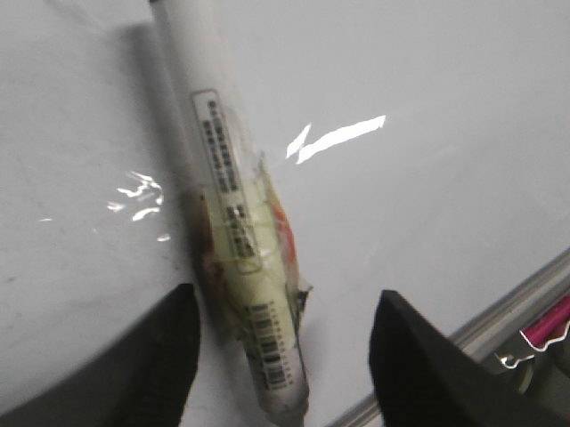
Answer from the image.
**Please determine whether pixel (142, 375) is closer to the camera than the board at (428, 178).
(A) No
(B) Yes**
B

